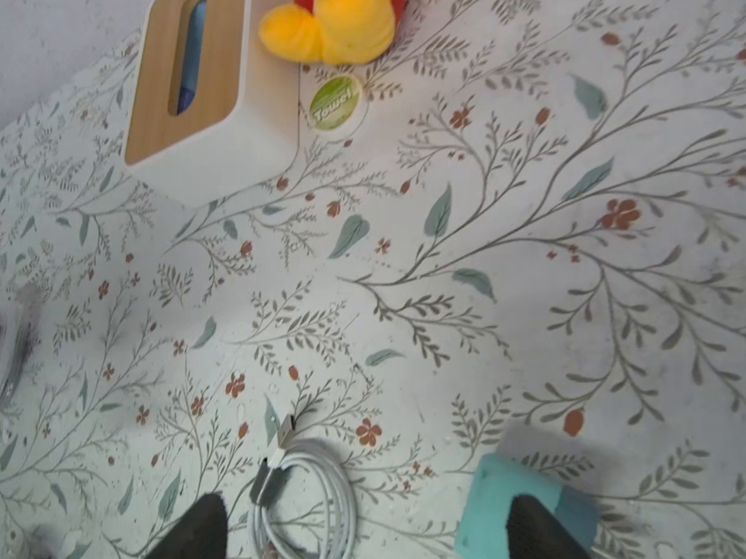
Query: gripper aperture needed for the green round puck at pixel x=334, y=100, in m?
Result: about 0.042 metres
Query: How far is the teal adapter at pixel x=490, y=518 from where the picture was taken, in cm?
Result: about 16.2 centimetres
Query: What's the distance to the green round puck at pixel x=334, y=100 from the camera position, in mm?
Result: about 292 millimetres
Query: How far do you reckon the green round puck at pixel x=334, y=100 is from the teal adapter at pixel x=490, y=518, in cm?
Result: about 25.9 centimetres
